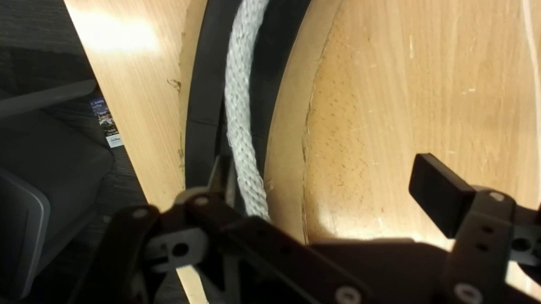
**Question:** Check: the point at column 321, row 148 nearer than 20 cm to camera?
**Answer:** No

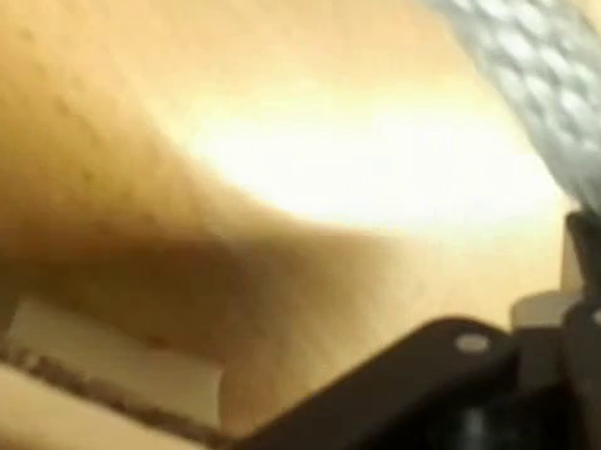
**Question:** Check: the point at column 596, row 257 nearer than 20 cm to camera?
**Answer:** Yes

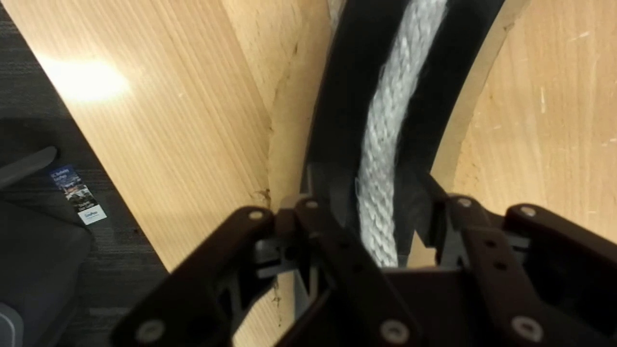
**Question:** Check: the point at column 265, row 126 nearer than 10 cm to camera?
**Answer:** No

